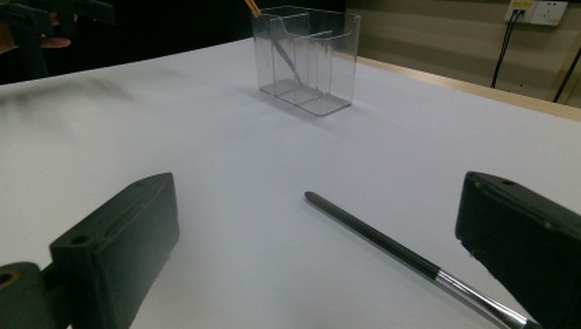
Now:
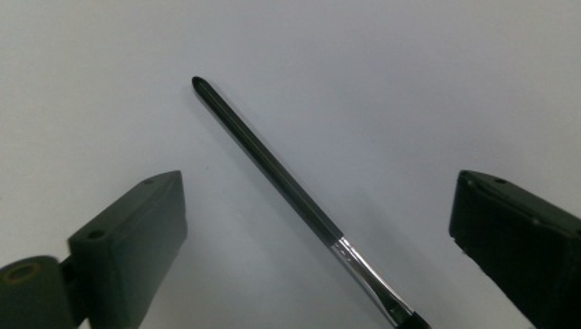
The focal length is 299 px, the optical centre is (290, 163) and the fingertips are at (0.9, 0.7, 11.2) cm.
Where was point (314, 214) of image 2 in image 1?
[413, 258]
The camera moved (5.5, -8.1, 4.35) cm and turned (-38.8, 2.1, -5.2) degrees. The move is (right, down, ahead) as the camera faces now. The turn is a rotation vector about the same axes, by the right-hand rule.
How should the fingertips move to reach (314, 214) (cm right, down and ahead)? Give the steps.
In image 1: (413, 258)
Lens distortion: small
With the camera's turn undone = (413, 258) rotated by (38.8, -2.1, 5.2) degrees = (402, 58)
Disparity in y = 58 - 214 = -156 px
Pixels from centre = 58 - 163 = -105 px
Depth = (focal length * move down - pixels from centre * move ahead) / disparity = (299 * (-8.1) - (-105) * 4.35) / (-156) = (-2421.9 - (-456.75)) / (-156) = -1965.15 / (-156) = 12.6 cm
Right of the camera = (x - centre x) * depth / focal length = (314 - 290) * 12.6 / 299 = 1.0 cm
Down from the camera = (y - centre y) * depth / focal length = (214 - 163) * 12.6 / 299 = 2.1 cm
From the fingertips = (right, down, depth) - fingertips = (1.0, 2.1, 12.6) - (0.9, 0.7, 11.2) = (0.1, 1.4, 1.4) cm
Between the fingers? no
